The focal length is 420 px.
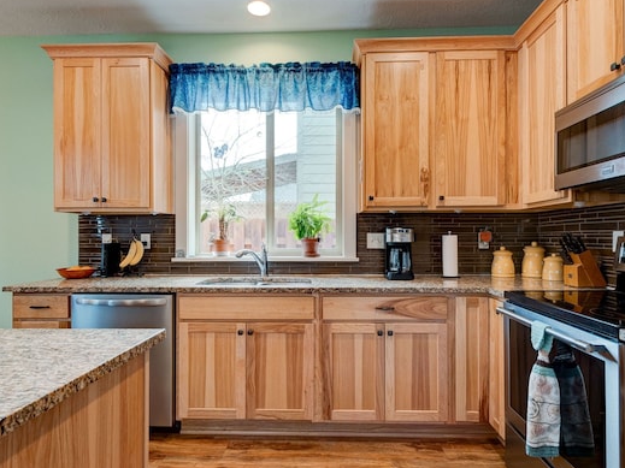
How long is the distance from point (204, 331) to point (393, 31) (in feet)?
7.83

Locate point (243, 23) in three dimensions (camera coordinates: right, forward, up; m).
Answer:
(-0.47, 2.91, 1.45)

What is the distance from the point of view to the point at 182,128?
119 inches

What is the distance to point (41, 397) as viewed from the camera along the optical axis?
29.8 inches

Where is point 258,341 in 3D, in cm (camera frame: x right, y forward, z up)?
(-30, 241, -60)

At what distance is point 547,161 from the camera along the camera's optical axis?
2.24 m

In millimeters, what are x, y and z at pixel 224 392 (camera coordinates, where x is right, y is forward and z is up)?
(-496, 2417, -898)

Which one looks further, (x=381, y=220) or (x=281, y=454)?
(x=381, y=220)

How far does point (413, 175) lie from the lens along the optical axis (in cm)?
262

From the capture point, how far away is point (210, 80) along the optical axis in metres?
2.94

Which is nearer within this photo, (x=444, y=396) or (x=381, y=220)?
(x=444, y=396)

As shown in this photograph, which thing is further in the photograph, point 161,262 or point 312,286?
point 161,262

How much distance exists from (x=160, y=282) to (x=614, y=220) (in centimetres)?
257

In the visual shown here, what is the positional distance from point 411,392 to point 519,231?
54.5 inches

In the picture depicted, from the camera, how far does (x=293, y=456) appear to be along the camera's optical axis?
7.36ft

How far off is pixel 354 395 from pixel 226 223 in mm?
1486

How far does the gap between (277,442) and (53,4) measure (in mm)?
3034

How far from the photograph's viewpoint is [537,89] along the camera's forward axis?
7.70 ft

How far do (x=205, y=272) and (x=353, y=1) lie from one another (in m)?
2.04

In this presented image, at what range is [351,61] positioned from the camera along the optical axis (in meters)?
2.96

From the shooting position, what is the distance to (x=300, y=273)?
9.78 ft
